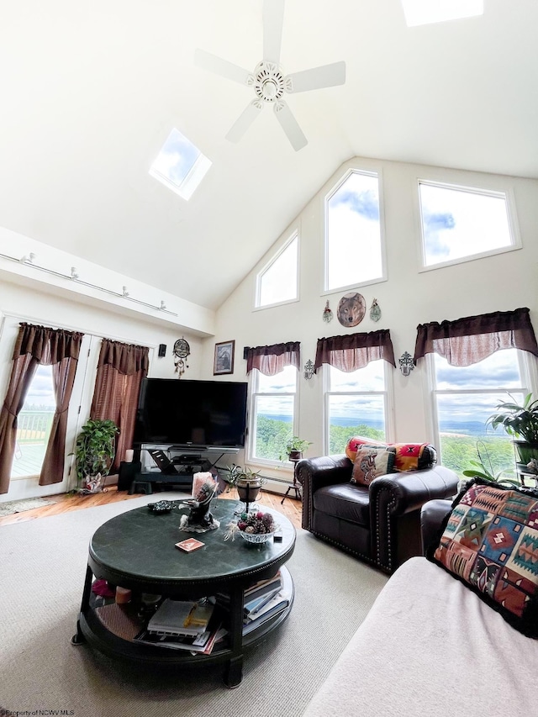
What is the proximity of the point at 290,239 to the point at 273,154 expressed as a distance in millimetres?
1406

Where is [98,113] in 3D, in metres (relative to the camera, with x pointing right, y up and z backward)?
(-1.64, 2.36, -2.93)

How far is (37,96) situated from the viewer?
262 centimetres

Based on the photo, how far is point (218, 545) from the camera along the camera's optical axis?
62.6 inches

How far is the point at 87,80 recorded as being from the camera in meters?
2.70

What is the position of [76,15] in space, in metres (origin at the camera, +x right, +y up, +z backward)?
(-1.47, 2.63, -2.33)

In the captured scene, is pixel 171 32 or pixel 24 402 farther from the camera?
pixel 24 402

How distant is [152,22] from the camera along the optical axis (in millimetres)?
2543

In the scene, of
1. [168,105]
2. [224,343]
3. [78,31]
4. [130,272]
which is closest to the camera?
[78,31]

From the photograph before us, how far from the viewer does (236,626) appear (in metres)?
1.32

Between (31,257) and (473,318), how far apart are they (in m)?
4.80

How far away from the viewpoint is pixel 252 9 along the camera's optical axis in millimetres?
2646

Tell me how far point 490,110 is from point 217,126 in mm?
2676

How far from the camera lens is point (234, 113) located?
344 centimetres

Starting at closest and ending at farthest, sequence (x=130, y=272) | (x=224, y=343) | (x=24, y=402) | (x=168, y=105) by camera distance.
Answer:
(x=168, y=105) < (x=24, y=402) < (x=130, y=272) < (x=224, y=343)

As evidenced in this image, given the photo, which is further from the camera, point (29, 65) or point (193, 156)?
point (193, 156)

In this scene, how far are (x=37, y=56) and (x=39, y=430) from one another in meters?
3.76

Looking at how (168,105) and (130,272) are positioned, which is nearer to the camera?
(168,105)

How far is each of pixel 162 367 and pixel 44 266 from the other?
2253mm

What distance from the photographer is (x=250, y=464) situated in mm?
4797

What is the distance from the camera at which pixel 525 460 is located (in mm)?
2334

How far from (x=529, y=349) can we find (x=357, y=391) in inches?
68.5

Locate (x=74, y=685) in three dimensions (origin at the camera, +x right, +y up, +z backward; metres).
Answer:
(-0.82, -1.37, -1.28)
